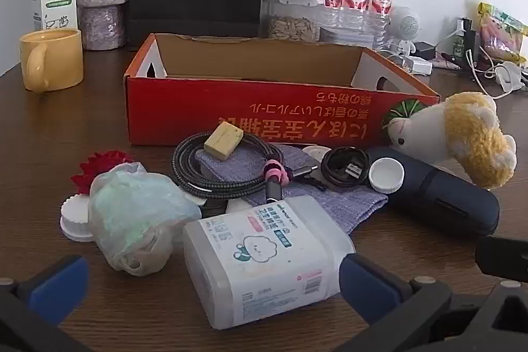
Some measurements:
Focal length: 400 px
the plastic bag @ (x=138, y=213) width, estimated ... 0.060 metres
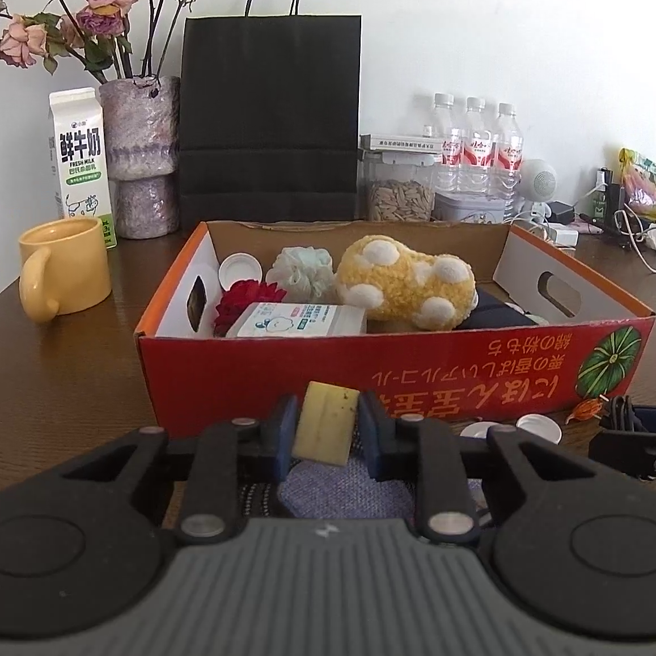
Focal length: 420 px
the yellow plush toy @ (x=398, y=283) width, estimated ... 0.051 metres
